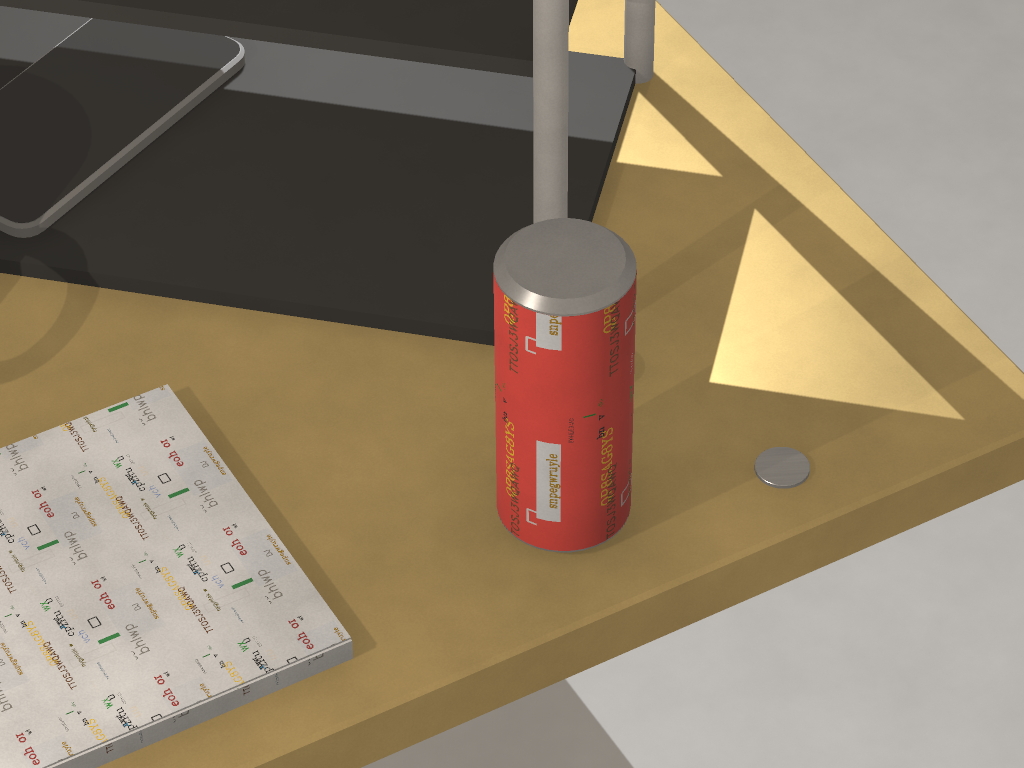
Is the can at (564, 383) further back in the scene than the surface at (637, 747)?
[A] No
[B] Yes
A
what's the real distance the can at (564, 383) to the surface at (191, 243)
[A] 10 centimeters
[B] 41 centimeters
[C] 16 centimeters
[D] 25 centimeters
D
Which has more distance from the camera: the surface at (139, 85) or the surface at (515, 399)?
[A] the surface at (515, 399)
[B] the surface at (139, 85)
B
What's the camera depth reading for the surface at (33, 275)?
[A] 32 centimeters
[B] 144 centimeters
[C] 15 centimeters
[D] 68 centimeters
B
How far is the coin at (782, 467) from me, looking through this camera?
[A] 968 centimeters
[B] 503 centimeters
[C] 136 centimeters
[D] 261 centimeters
C
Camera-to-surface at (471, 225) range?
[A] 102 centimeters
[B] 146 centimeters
B
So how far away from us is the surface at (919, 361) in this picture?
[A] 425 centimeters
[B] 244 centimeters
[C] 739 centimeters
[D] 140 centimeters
D
